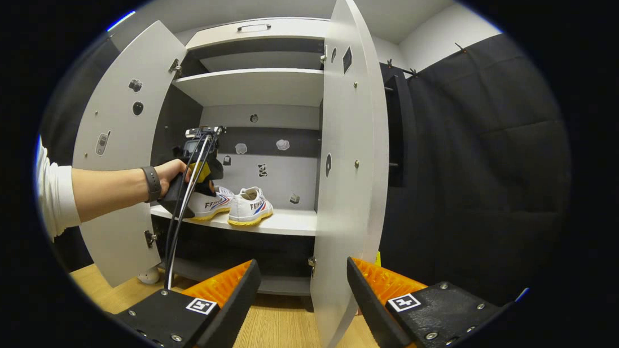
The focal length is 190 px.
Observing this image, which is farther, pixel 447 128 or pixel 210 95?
pixel 447 128

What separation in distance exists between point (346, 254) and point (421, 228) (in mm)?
860

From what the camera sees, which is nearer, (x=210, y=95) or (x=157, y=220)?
(x=157, y=220)

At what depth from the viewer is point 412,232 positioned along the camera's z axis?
82.4cm

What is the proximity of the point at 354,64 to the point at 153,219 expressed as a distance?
0.617 m

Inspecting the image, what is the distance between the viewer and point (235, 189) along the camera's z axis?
66.0 cm

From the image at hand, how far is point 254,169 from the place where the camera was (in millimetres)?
667

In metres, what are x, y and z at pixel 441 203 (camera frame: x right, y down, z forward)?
(0.653, 0.160, 0.702)

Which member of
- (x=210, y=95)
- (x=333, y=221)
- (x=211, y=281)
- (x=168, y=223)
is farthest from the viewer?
(x=210, y=95)

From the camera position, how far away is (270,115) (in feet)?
2.198

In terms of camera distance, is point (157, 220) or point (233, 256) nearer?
point (157, 220)

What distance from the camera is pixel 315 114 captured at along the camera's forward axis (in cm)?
68.3

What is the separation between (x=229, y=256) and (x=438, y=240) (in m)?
0.936

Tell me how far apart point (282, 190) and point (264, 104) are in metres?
0.402

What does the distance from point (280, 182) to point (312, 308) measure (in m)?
0.517

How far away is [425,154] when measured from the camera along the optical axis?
828mm

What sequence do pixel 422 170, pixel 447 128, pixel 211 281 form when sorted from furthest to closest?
pixel 422 170 → pixel 447 128 → pixel 211 281

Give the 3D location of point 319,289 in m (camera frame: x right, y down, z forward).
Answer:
(0.022, 0.241, 0.270)

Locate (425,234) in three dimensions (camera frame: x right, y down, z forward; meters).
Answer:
(0.613, 0.358, 0.755)

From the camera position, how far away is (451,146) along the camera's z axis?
66.5 centimetres

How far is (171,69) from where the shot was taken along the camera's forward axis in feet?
1.131

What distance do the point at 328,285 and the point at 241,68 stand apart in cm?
85.3

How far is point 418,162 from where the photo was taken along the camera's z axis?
0.862 metres
